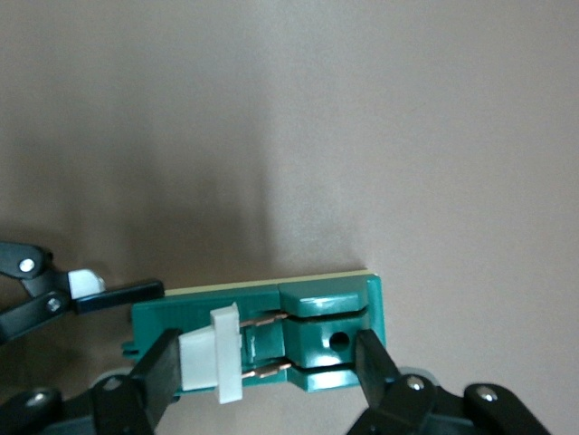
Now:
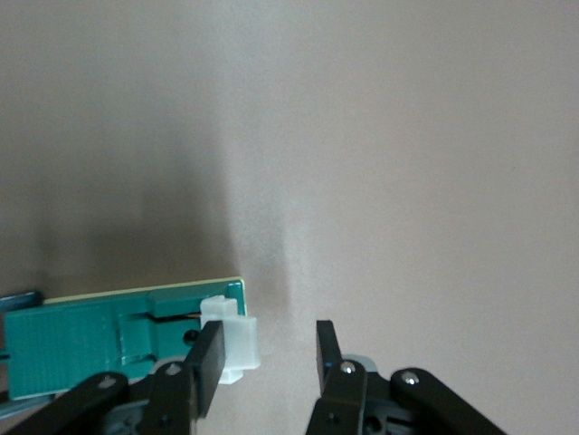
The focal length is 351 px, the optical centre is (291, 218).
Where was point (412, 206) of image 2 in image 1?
[566, 191]
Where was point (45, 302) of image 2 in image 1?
[166, 293]
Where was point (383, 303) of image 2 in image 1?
[529, 305]
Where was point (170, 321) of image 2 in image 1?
[313, 321]
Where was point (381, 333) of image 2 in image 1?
[526, 340]
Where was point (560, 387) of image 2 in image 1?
out of view
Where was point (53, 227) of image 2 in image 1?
[169, 210]
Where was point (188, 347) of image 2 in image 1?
[334, 351]
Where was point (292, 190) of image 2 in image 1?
[427, 172]
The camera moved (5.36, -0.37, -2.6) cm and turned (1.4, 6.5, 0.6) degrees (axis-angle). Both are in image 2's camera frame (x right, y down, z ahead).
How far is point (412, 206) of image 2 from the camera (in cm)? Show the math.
Same point in image 1: (566, 191)
Lens distortion: small
Without the rotation = (566, 191) rotated by (-1.4, -6.5, -0.6) degrees = (506, 199)
Parallax in x = 506 - 412 = 94 px
Pixels from centre = 506 - 291 = 215 px
Depth = (focal length · move right - pixels from centre · move ahead) / parallax = (351 · 5.36 - 215 · (-2.6)) / 94 = (1881.36 - (-559)) / 94 = 2440.36 / 94 = 26.0 cm
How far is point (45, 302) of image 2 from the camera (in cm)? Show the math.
Same point in image 1: (166, 293)
Lens distortion: small
Without the rotation = (166, 293) rotated by (-1.4, -6.5, -0.6) degrees = (119, 308)
Parallax in x = 119 - 45 = 74 px
Pixels from centre = 119 - 291 = -172 px
Depth = (focal length · move right - pixels from centre · move ahead) / parallax = (351 · 5.36 - (-172) · (-2.6)) / 74 = (1881.36 - 447.2) / 74 = 1434.16 / 74 = 19.4 cm
